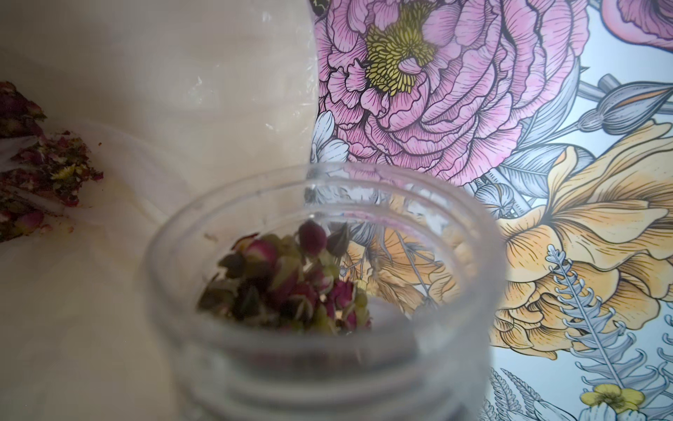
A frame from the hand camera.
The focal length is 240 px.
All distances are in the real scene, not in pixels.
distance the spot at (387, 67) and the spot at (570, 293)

about 0.395 m

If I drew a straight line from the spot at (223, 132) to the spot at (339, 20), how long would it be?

about 0.261 m

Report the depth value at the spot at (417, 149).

about 0.339 m

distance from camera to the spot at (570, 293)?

about 0.339 m

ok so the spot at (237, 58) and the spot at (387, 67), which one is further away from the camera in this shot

the spot at (387, 67)

